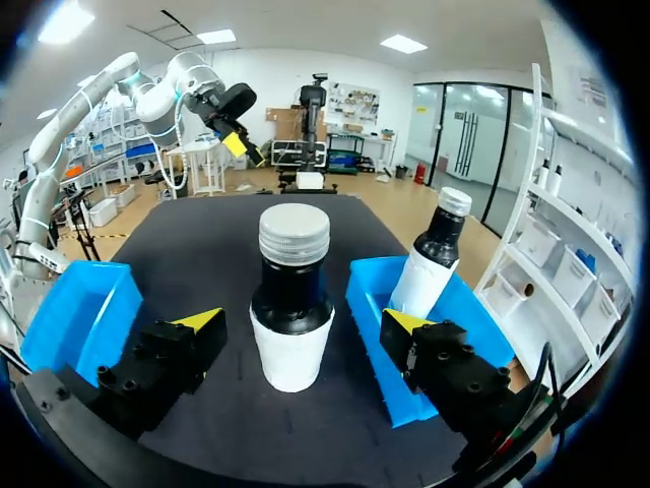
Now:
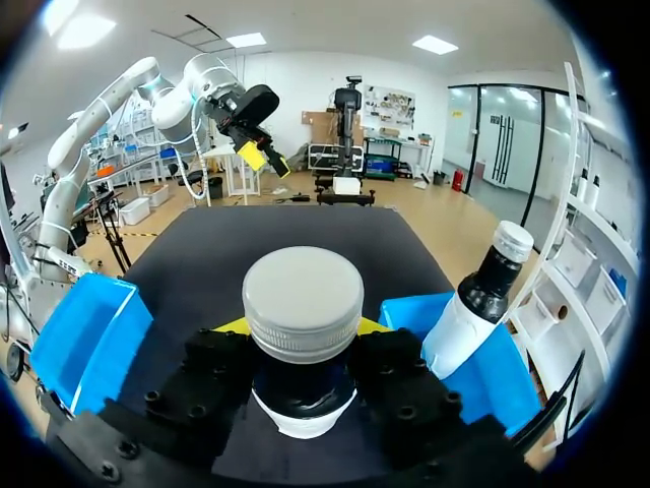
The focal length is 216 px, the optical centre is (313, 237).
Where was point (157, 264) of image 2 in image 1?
[141, 252]
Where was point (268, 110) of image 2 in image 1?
[246, 106]
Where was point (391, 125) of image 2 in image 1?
[354, 121]
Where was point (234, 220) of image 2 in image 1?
[209, 209]
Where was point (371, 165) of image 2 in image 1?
[333, 160]
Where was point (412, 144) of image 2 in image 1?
[375, 140]
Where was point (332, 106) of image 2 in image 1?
[297, 103]
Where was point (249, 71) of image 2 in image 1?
[217, 67]
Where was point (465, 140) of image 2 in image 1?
[428, 135]
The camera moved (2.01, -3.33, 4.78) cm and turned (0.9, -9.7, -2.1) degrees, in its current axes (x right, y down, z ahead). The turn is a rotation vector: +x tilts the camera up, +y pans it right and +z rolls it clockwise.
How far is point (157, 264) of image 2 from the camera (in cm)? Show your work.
In image 1: (141, 252)
Lens distortion: too large to triangulate
Depth: about 37.3 cm
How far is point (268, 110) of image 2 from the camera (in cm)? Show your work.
In image 1: (246, 106)
Lens distortion: too large to triangulate
Depth: about 33.6 cm
